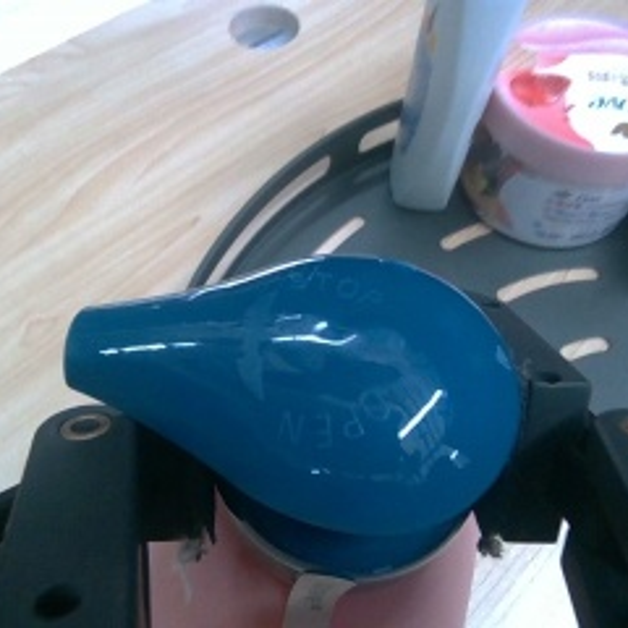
1. If the robot exchanged the positions of the pink Dove jar and the white bottle at (467, 32), would the pink Dove jar appear on the right or left of the white bottle at (467, 32)?
Left
2. If a robot that mixes up left and right were told to grab the one on the right in this view, which of the glossy blue cap at (320, 372) or the pink Dove jar would it grab?
The glossy blue cap
3. If the camera focused exactly on the pink Dove jar, would the glossy blue cap at (320, 372) be blurred because it lies in front of the focus or behind the focus?
In front of the focus
4. To start with the leftmost of the two items in the image, which should the arm pick up, the glossy blue cap at (320, 372) or the white bottle at (467, 32)?
The glossy blue cap
5. To make the pink Dove jar as far from the camera as the glossy blue cap at (320, 372), which way would the pink Dove jar need to move, away from the camera or toward the camera?
Toward the camera
